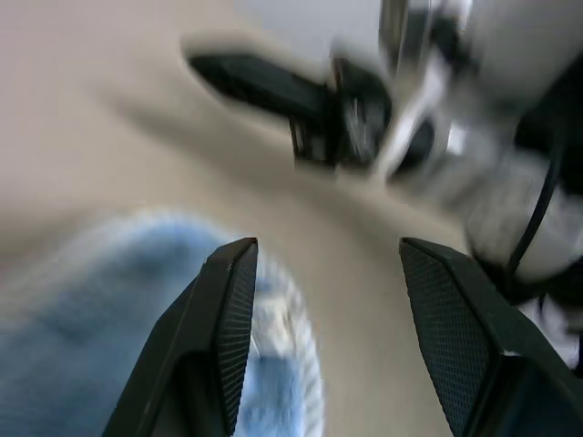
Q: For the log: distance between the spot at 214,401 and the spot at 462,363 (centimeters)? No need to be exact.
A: approx 5 centimeters
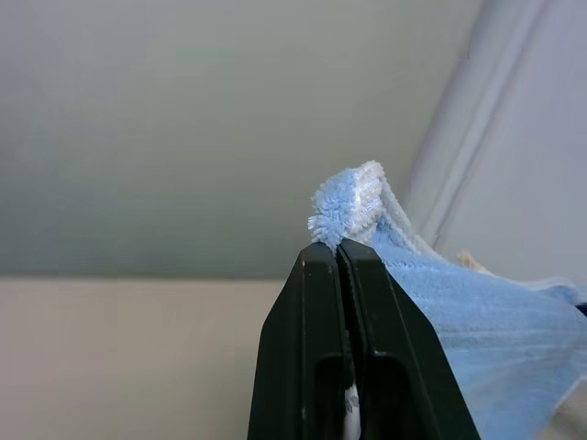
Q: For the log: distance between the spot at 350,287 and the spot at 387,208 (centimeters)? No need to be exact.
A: approx 6 centimeters
